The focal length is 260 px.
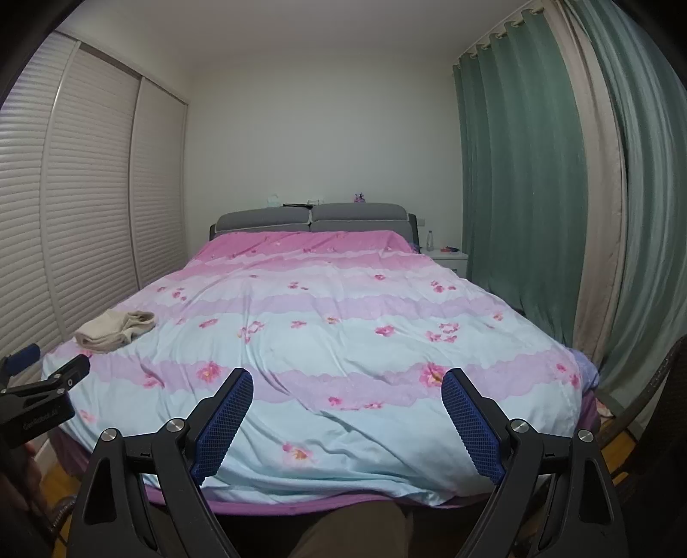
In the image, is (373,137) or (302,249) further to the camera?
(373,137)

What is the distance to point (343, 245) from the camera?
1.744m

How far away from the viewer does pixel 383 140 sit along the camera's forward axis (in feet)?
7.334

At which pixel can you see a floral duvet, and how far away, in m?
[344, 344], 0.691 m

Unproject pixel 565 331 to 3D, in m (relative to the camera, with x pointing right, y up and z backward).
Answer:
(1.342, -0.218, -1.204)

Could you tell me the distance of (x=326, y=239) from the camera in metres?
1.798

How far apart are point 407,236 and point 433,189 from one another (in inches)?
26.45

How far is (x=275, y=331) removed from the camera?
0.716m

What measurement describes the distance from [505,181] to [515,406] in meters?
1.871

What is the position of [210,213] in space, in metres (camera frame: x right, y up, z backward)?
(-1.381, 0.844, -2.371)

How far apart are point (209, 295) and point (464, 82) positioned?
281.3 centimetres

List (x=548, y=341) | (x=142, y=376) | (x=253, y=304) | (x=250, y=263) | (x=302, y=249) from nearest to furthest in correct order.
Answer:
(x=142, y=376)
(x=548, y=341)
(x=253, y=304)
(x=250, y=263)
(x=302, y=249)

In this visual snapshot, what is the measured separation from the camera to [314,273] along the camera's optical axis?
1.186 m

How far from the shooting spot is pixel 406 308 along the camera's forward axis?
33.74 inches

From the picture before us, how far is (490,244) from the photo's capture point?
1.945 metres

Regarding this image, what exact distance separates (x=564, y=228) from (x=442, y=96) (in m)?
1.906

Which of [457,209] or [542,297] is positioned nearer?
[542,297]

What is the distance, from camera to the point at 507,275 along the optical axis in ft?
5.877
